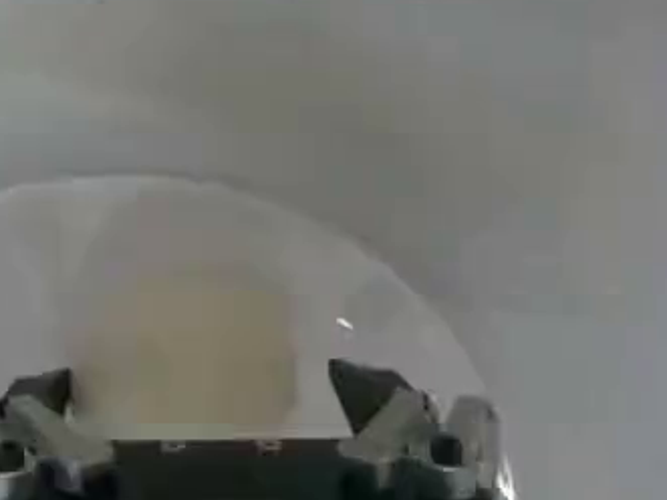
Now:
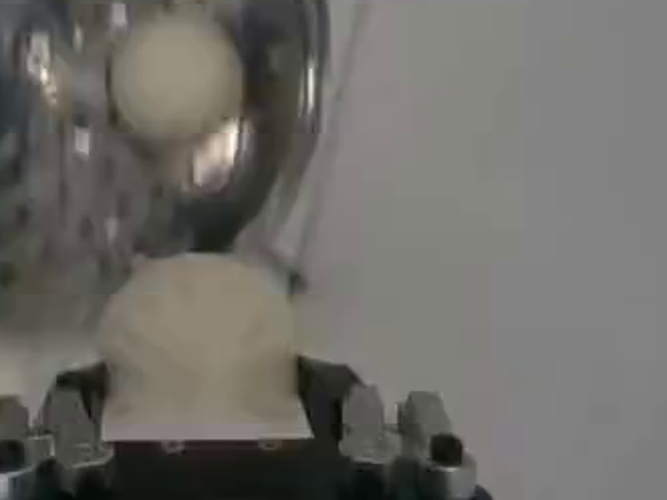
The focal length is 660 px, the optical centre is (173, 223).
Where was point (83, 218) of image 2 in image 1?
out of view
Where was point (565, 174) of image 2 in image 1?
out of view
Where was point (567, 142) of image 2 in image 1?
out of view
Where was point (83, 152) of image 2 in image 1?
out of view
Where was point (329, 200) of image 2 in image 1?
out of view
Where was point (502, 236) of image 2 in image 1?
out of view
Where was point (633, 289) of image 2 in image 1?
out of view
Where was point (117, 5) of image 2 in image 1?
out of view
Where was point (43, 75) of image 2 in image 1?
out of view
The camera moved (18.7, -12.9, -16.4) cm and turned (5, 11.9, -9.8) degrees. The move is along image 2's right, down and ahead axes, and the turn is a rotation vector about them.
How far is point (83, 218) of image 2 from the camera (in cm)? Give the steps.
Same point in image 1: out of view, so can't triangulate
Depth: about 35.2 cm
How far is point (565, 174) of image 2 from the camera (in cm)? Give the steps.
Same point in image 1: out of view, so can't triangulate
Depth: about 71.5 cm
